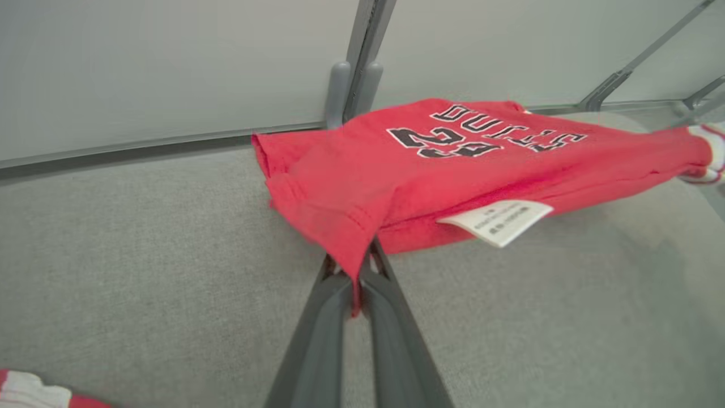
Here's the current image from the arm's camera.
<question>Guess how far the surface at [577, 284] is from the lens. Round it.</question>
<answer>28 cm</answer>
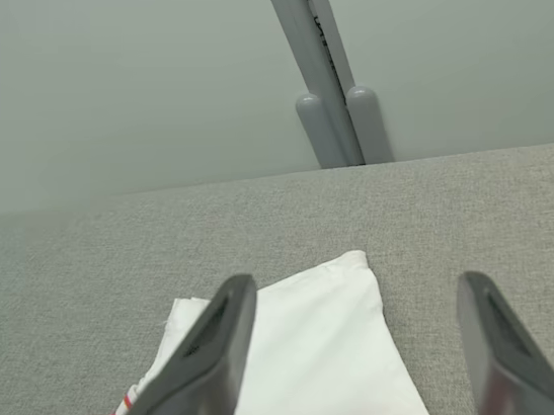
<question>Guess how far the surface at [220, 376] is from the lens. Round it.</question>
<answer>9 cm</answer>
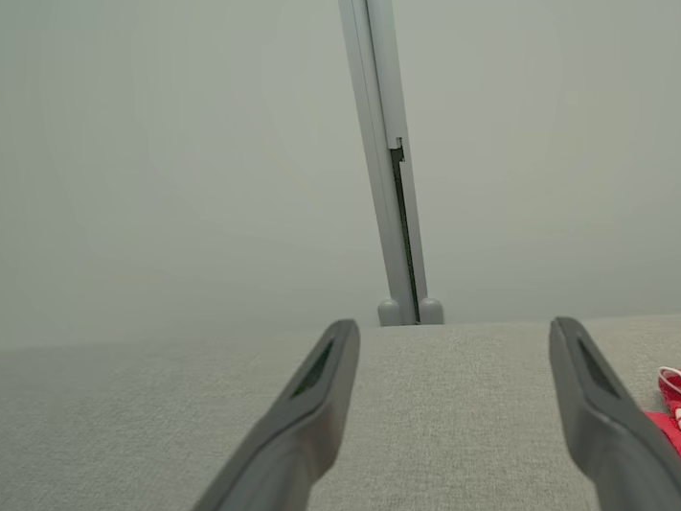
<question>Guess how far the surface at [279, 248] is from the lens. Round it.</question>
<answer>80 cm</answer>
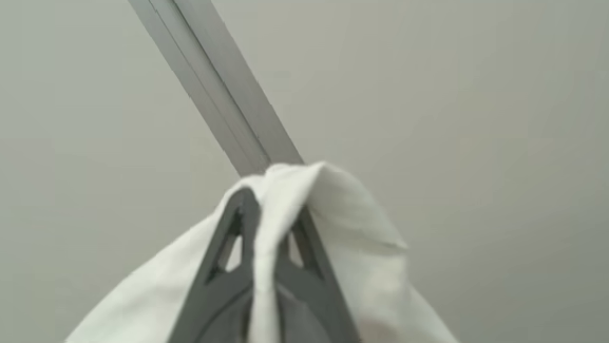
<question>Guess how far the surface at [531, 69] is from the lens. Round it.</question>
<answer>42 cm</answer>
